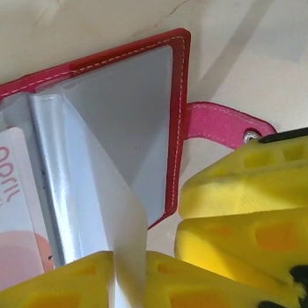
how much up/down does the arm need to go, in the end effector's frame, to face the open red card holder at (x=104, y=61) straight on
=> 4.4 centimeters up.
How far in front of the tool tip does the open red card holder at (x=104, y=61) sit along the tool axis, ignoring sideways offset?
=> 5.1 centimeters.
